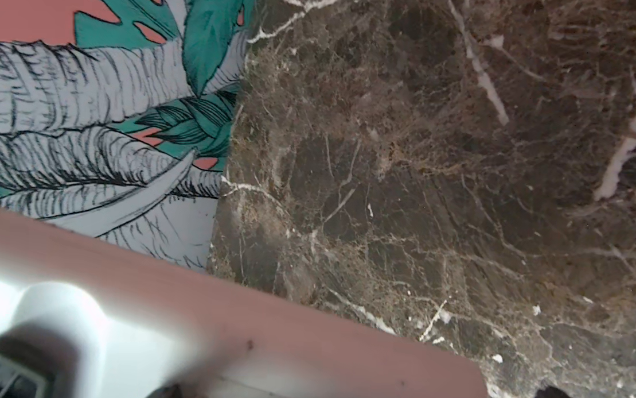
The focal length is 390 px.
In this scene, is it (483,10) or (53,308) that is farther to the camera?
(483,10)

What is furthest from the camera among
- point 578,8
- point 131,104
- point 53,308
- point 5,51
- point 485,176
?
point 131,104

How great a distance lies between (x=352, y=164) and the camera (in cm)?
28.6

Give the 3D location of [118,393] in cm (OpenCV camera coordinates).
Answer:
(-4.7, 4.4, 10.0)

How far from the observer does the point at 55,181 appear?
47.3cm

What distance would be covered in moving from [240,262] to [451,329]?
0.936ft

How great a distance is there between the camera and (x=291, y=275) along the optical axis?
0.35 meters

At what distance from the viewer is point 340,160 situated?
0.30 m

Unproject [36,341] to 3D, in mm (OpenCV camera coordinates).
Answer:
(-64, 30, 96)

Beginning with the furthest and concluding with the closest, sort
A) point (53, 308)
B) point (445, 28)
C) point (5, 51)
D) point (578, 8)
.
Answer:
point (5, 51), point (445, 28), point (578, 8), point (53, 308)

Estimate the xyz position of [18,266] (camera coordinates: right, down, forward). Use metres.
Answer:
(-0.065, 0.014, 0.092)

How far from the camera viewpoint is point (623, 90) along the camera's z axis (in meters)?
0.14

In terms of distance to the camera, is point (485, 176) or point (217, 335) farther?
point (485, 176)

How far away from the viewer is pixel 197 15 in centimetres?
49.2

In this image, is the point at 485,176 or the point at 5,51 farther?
the point at 5,51

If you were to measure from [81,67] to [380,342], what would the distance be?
0.48 metres

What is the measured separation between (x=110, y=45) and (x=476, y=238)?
0.45m

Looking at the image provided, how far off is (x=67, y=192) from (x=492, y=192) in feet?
1.57

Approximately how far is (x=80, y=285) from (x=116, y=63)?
0.45 metres

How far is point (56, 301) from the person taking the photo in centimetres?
9.3

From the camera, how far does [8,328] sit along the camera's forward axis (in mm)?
95

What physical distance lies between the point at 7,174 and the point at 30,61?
11.6cm

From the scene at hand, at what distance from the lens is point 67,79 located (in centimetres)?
44.8
